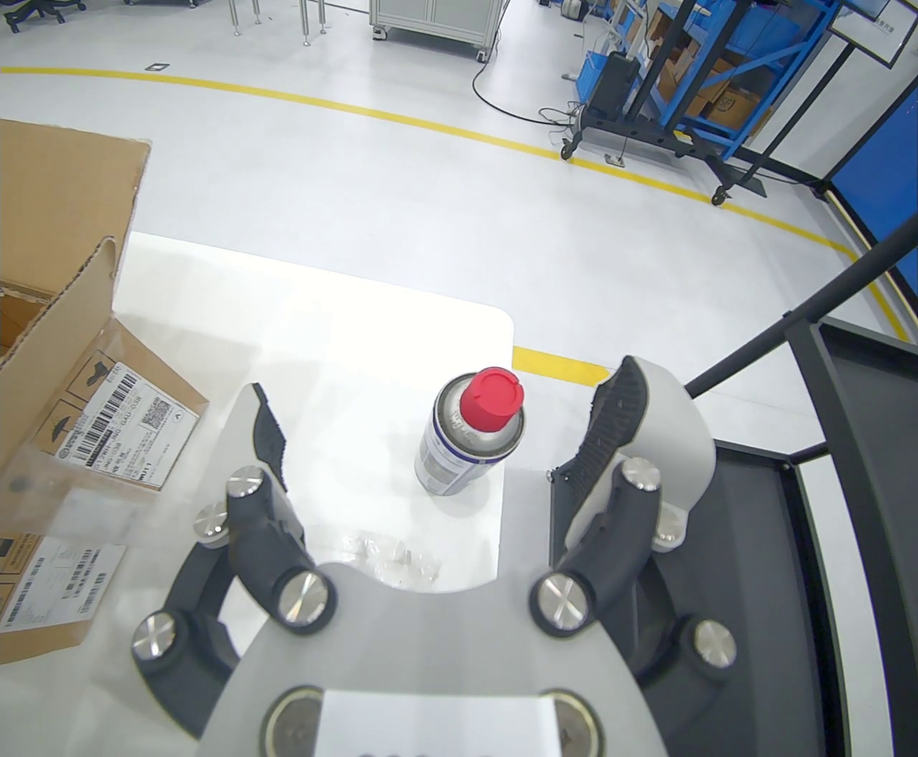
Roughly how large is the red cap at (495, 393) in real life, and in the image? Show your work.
Physical size: about 4.1 cm
Edges: (470, 424), (513, 373)
Apparent size = sqrt((513 - 470)^2 + (424 - 373)^2) = 67 px
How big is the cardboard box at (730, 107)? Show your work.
Physical size: about 23.5 cm
Edges: (720, 124), (741, 90)
Apparent size = sqrt((741 - 720)^2 + (124 - 90)^2) = 40 px
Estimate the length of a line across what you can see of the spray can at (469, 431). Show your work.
Physical size: about 5.9 cm
Edges: (431, 418), (515, 448)
Apparent size = sqrt((515 - 431)^2 + (448 - 418)^2) = 89 px
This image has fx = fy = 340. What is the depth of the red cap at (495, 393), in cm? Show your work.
Depth = focal length * physical size / apparent size = 340 * 4.1 / 67 = 20.8 cm
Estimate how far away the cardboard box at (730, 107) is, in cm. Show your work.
Depth = focal length * physical size / apparent size = 340 * 23.5 / 40 = 199.8 cm
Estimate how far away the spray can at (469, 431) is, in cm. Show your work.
Depth = focal length * physical size / apparent size = 340 * 5.9 / 89 = 22.5 cm
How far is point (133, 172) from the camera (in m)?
0.214
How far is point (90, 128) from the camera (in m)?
1.580
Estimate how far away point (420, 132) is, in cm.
189.0
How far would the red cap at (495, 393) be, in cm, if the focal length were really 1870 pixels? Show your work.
Depth = focal length * physical size / apparent size = 1870 * 4.1 / 67 = 114.4 cm
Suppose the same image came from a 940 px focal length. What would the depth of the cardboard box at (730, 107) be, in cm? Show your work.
Depth = focal length * physical size / apparent size = 940 * 23.5 / 40 = 552.2 cm
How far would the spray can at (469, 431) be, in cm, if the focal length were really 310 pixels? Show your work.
Depth = focal length * physical size / apparent size = 310 * 5.9 / 89 = 20.6 cm
